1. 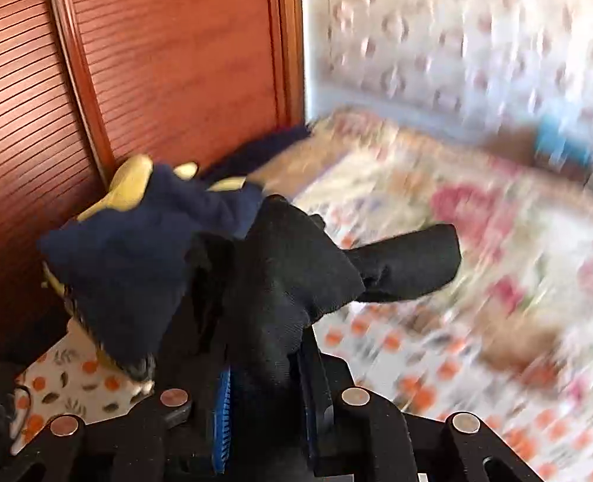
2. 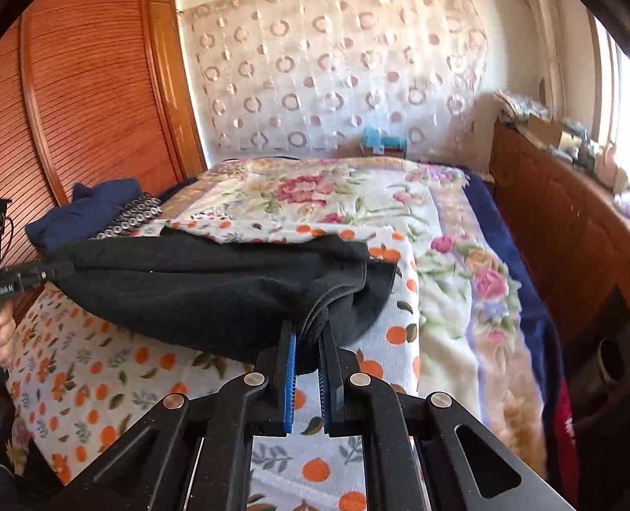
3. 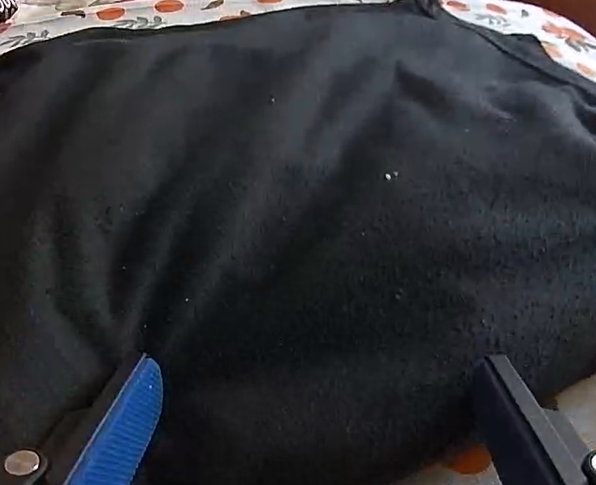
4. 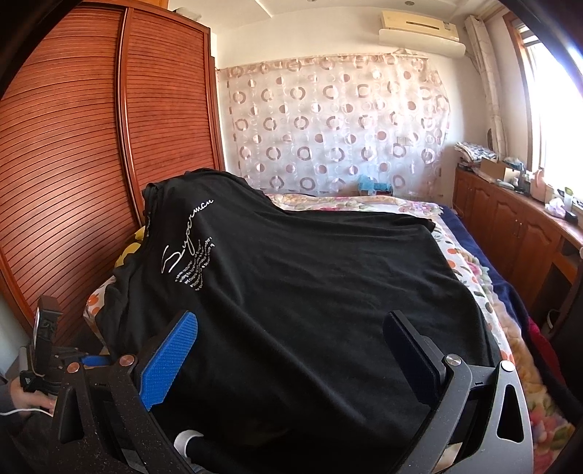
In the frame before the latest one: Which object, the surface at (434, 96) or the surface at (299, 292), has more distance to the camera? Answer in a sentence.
Out of the surface at (434, 96) and the surface at (299, 292), the one further from the camera is the surface at (434, 96).
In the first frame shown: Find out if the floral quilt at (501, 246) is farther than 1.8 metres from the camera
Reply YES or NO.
NO
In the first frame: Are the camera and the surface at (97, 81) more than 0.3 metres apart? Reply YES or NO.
YES
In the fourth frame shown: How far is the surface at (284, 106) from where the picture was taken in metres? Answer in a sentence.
From where the picture was taken, the surface at (284, 106) is about 1.886 metres away.
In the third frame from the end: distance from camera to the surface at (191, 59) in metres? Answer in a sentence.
As far as I can tell, the surface at (191, 59) is 1.521 metres from the camera.
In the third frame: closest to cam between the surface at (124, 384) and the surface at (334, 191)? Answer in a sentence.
The surface at (124, 384) and the surface at (334, 191) differ in depth, and the closer of them is the surface at (124, 384).
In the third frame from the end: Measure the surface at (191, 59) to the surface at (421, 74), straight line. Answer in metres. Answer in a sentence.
The surface at (421, 74) lies at a distance from the surface at (191, 59) of about 1.737 metres.
